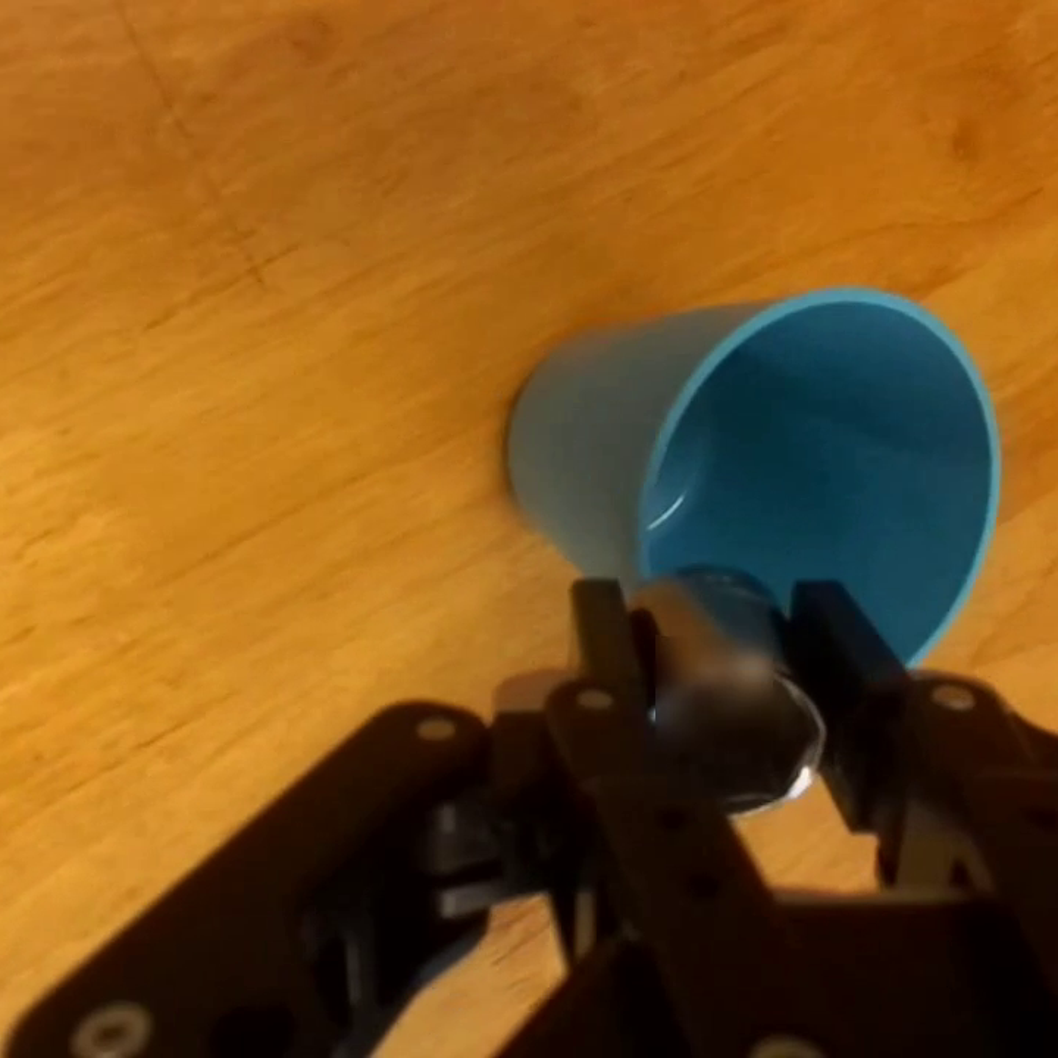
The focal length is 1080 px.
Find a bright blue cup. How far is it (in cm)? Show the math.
Location: (820, 440)
Edge pixels: (506, 446), (1000, 486)
Apparent size = √((1000 − 506)² + (486 − 446)²) = 496 px
Actual size ≈ 9.8 cm
Depth = focal length × actual size ÷ apparent size = 1080 × 9.8 ÷ 496 = 21.3 cm
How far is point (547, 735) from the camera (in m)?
0.123
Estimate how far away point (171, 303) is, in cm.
20.8
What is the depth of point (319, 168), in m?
0.213
